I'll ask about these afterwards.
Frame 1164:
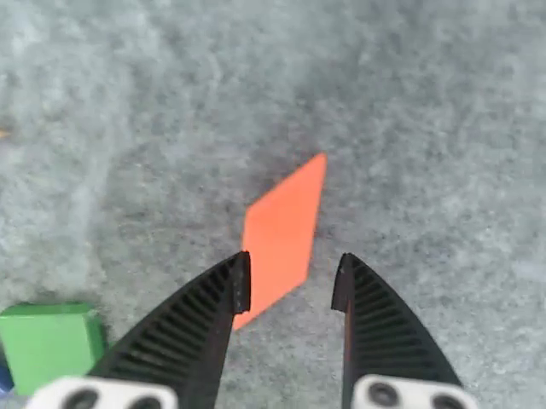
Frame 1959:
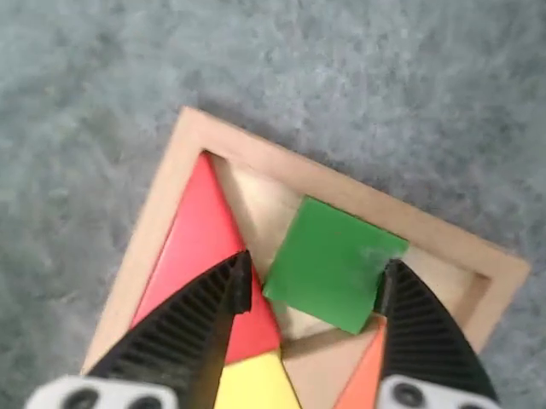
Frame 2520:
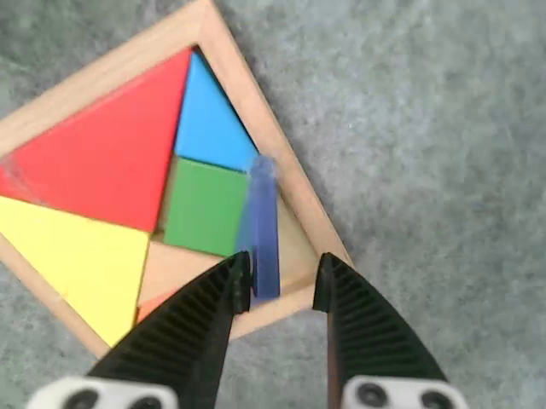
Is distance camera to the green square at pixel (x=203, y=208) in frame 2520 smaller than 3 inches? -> no
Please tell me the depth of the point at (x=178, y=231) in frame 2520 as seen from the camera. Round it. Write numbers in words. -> six inches
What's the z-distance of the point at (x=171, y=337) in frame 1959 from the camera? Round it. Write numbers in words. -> four inches
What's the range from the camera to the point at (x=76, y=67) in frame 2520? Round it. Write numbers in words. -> five inches
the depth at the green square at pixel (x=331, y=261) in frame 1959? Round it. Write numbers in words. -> five inches
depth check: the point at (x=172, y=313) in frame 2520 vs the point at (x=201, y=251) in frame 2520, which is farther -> the point at (x=201, y=251) in frame 2520
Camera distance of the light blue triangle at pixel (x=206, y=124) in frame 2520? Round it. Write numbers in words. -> five inches
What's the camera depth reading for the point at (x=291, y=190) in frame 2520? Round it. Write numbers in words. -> six inches
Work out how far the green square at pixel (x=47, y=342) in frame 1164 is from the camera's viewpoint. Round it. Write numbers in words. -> six inches
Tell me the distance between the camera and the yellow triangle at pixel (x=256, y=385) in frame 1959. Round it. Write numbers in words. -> five inches
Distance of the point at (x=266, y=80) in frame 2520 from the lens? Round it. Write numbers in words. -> five inches
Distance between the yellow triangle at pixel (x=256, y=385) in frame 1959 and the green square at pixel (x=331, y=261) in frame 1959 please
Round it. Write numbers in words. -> two inches
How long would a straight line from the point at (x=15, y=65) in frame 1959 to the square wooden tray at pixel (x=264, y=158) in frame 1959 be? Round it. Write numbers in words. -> three inches
